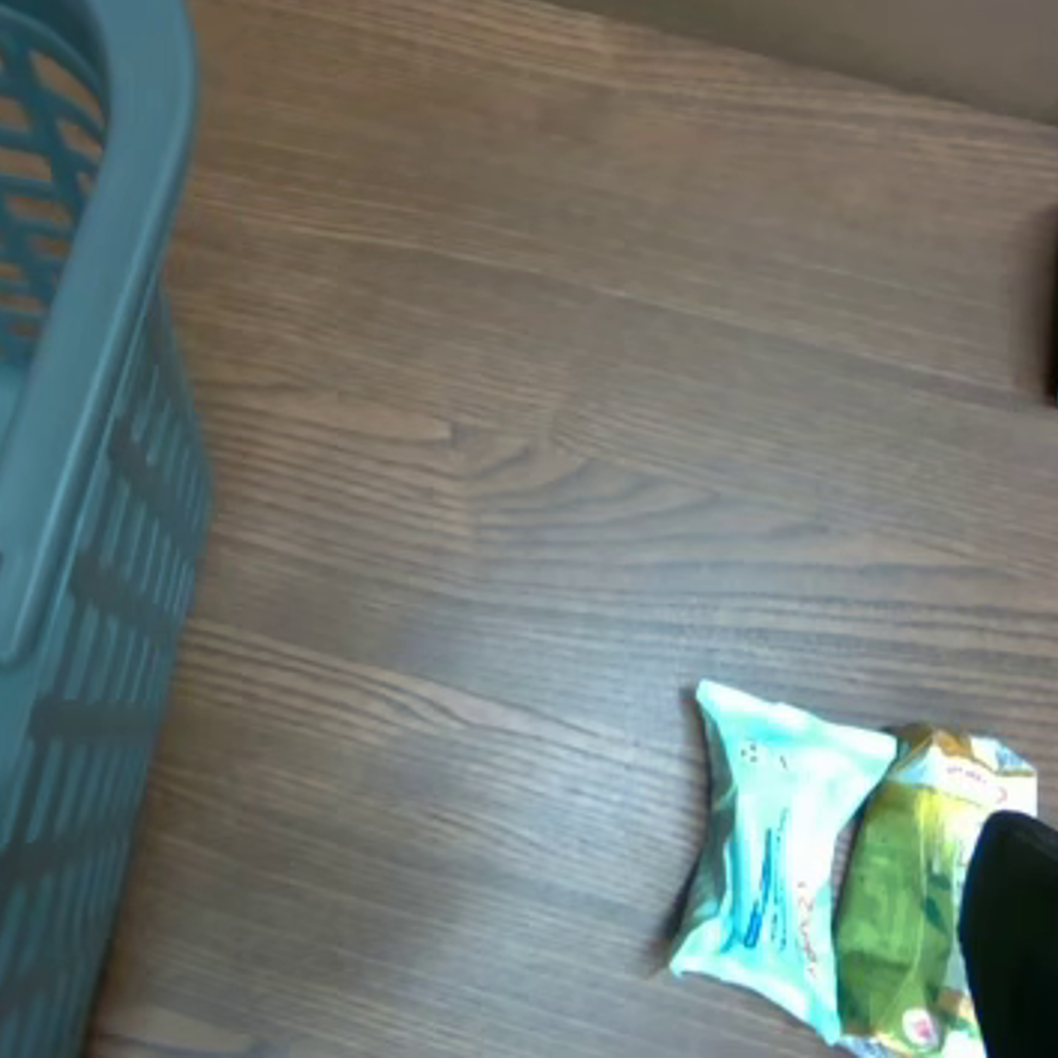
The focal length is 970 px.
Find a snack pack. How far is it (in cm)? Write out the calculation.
Pixel: (802, 763)
Opposite edges: (743, 984), (798, 709)
Size in pixels = √((798 − 743)² + (984 − 709)²) = 280 px
Actual size ≈ 11.7 cm
Depth = focal length × actual size ÷ size in pixels = 970 × 11.7 ÷ 280 = 40.5 cm
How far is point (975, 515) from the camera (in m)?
0.470
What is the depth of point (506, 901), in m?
0.423
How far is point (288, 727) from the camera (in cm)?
44.0
